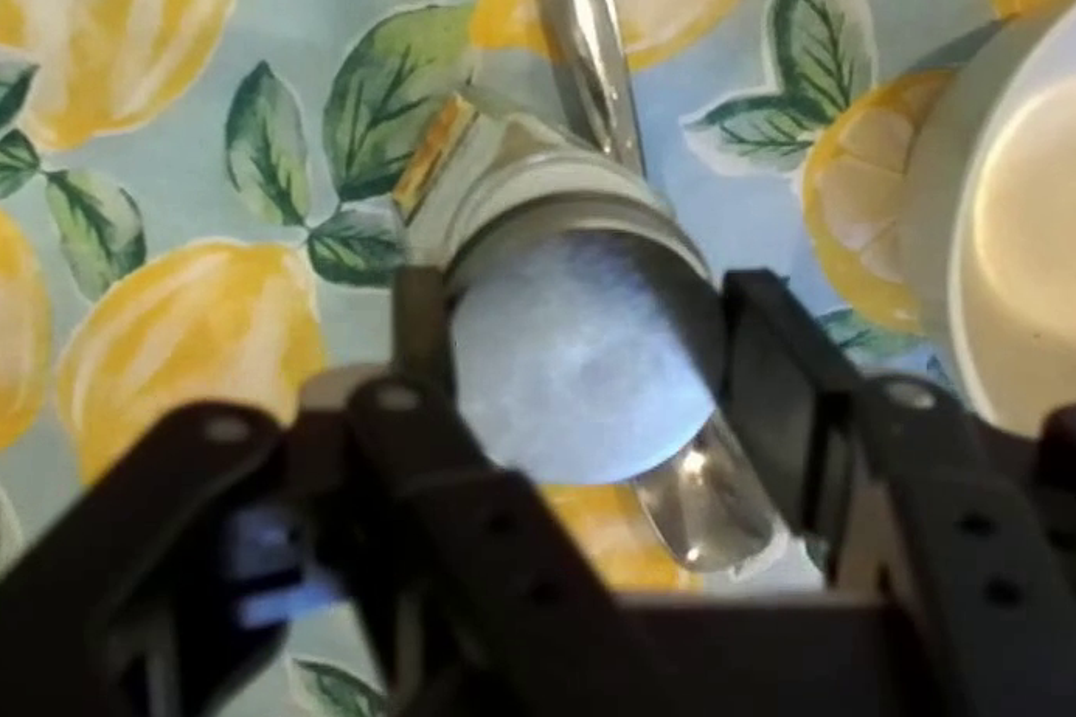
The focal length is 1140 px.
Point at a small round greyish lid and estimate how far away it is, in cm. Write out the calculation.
Pixel: (584, 391)
Opposite edges: (577, 232), (586, 483)
Apparent size = sqrt((586 - 577)^2 + (483 - 232)^2) = 251 px
Real size: about 3.9 cm
Distance = focal length * real size / apparent size = 1140 * 3.9 / 251 = 17.7 cm
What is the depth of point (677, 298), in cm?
16.9
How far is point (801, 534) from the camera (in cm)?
14.1
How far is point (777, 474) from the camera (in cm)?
14.5
